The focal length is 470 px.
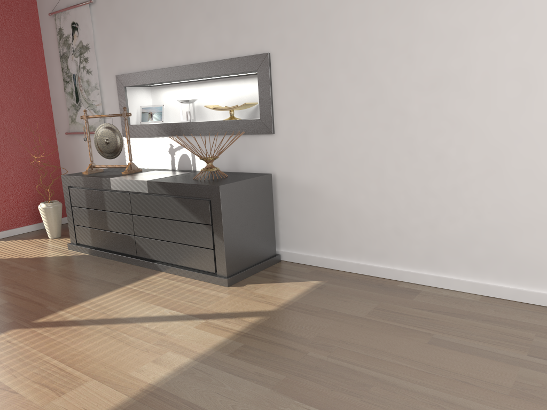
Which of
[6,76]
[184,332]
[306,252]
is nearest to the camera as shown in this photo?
[184,332]

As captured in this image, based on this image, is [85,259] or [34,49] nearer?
[85,259]

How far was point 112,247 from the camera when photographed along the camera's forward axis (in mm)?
3481

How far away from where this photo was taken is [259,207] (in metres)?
3.02

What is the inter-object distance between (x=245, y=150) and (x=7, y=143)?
2.49 m

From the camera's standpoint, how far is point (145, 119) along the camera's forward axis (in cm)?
397

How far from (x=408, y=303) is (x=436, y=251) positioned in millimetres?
361

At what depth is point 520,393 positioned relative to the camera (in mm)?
1647

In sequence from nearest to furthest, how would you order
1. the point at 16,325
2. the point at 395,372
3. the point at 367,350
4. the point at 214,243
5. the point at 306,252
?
the point at 395,372
the point at 367,350
the point at 16,325
the point at 214,243
the point at 306,252

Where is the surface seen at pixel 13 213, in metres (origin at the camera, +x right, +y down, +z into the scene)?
(-2.43, 0.08, 4.43)

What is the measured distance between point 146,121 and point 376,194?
215cm

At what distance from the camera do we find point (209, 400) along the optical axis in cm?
171

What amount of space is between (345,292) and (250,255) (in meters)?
0.67

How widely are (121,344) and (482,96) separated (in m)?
2.08

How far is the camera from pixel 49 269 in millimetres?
3348

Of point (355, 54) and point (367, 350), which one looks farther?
point (355, 54)

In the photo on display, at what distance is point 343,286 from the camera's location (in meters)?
2.72

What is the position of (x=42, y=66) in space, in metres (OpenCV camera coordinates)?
(-2.22, -1.33, 4.54)

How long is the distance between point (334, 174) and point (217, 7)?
4.57 feet

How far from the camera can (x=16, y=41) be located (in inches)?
171

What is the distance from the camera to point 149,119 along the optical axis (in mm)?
3956

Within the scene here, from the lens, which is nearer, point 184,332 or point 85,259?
point 184,332

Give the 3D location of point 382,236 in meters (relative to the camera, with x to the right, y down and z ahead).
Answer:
(0.64, 0.19, 2.78)
